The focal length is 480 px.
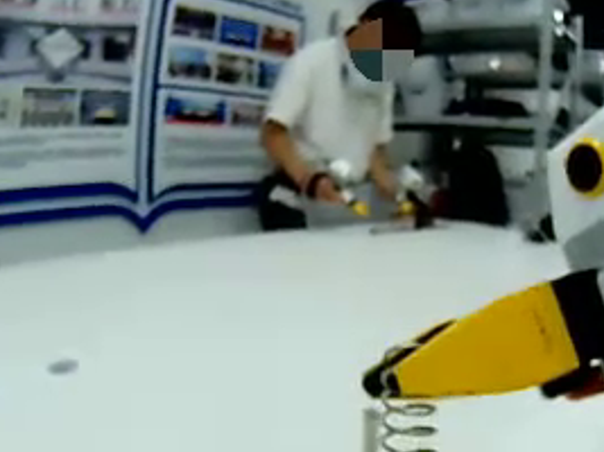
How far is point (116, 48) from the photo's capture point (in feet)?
6.863

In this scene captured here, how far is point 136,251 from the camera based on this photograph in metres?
1.106

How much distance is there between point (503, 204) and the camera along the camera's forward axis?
233.1cm

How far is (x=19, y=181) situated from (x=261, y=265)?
1.518 metres

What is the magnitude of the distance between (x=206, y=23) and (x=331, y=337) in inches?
88.52

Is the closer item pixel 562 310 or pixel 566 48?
pixel 562 310

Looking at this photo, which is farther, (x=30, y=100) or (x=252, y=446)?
(x=30, y=100)

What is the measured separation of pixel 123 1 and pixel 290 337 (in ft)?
6.898

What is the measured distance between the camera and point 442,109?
2673 millimetres

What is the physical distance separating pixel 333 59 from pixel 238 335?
1.263 metres

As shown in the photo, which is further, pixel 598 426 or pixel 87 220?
pixel 87 220

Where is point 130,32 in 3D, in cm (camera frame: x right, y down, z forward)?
(-87.2, -93.9, 211.9)

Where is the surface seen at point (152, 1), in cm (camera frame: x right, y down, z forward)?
(-79.1, -112.2, 215.4)

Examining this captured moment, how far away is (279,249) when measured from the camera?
118.4cm

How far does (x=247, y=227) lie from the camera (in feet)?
9.307

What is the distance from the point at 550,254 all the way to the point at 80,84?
2.057 m

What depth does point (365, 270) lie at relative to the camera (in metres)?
0.988

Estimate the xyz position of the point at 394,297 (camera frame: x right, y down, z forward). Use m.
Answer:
(0.153, 0.119, 0.782)

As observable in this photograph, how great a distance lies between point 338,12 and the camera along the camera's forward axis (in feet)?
9.920

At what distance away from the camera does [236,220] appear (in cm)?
277.3

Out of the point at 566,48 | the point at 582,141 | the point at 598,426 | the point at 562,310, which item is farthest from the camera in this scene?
the point at 566,48

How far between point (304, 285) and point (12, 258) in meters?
1.716

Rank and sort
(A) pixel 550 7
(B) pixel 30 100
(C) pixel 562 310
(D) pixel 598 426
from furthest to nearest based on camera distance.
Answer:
(A) pixel 550 7 > (B) pixel 30 100 > (D) pixel 598 426 > (C) pixel 562 310
